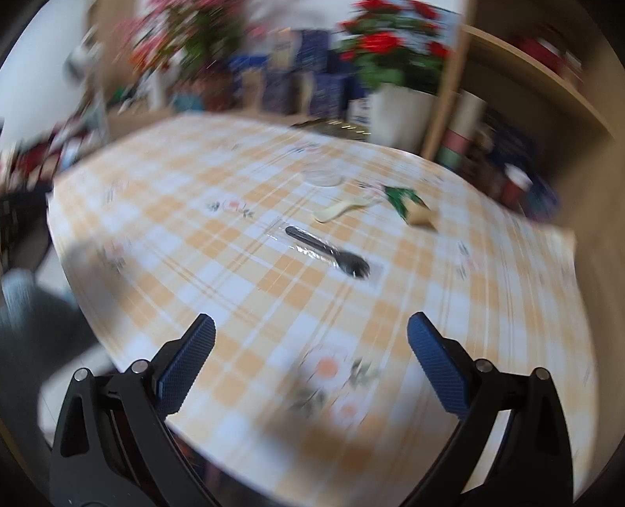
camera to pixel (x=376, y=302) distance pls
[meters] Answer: About 0.222 meters from the camera.
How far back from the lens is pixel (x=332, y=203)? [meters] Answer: Roughly 0.328 meters.
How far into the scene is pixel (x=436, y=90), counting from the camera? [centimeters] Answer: 38.9 centimeters, roughly.
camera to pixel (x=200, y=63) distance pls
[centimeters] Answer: Its depth is about 76.3 centimeters.
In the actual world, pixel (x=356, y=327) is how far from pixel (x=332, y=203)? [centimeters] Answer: Looks like 18.4 centimeters.
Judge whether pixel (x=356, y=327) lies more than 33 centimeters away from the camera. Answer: no
